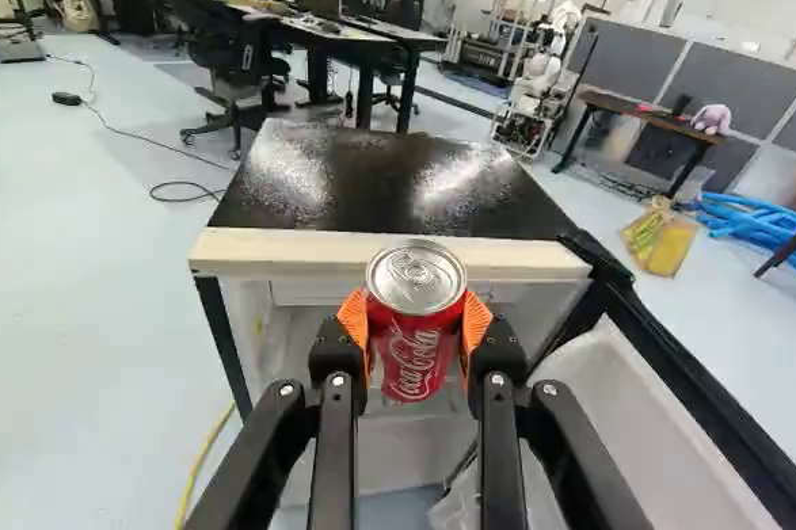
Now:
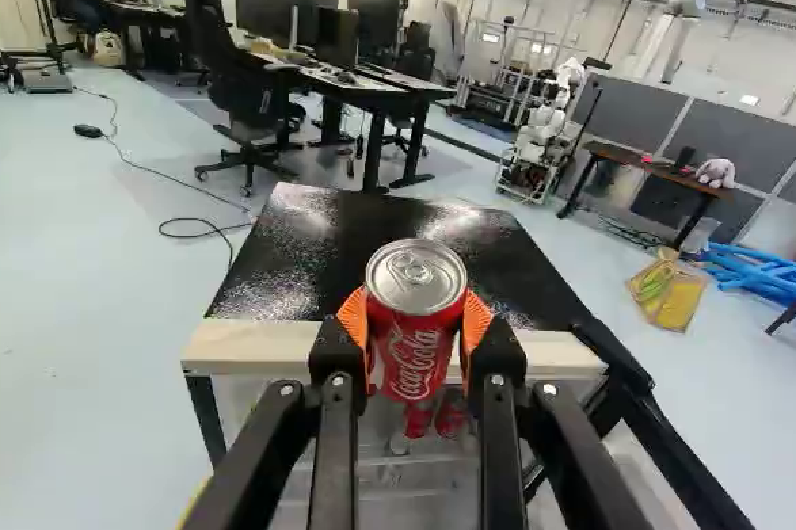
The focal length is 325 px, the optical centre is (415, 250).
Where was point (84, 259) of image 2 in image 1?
[79, 225]
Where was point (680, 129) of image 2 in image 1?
[677, 76]
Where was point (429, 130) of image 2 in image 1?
[420, 88]
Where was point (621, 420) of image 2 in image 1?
[604, 315]
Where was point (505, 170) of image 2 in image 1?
[499, 126]
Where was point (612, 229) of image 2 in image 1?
[607, 183]
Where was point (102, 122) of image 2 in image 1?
[80, 89]
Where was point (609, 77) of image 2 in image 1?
[606, 21]
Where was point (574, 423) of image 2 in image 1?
on the gripper
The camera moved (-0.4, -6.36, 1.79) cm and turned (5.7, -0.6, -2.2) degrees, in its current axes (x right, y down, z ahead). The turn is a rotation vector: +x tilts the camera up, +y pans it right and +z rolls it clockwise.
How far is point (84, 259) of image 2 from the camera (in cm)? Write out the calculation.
In image 1: (79, 225)
Lens distortion: too large to triangulate
Estimated depth ≈ 136.5 cm
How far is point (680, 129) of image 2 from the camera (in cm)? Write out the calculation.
In image 1: (677, 76)
Lens distortion: small
With the camera's turn undone = (677, 76) rotated by (-5.7, 0.6, 2.2) degrees = (676, 124)
Disparity in y = 124 − 129 = -5 px, too small to triangulate
Estimated depth ≈ 268.2 cm
